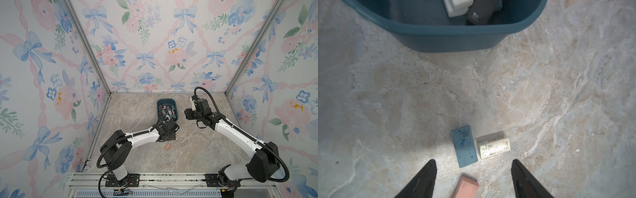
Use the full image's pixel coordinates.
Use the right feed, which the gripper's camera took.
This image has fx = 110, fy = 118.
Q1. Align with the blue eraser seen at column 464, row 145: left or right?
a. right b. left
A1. b. left

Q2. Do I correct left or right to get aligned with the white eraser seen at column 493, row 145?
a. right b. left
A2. a. right

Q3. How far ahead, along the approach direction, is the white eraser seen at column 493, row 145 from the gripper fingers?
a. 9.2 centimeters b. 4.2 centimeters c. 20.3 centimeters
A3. b. 4.2 centimeters

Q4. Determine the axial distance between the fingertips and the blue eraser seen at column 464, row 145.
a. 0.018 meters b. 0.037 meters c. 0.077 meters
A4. b. 0.037 meters

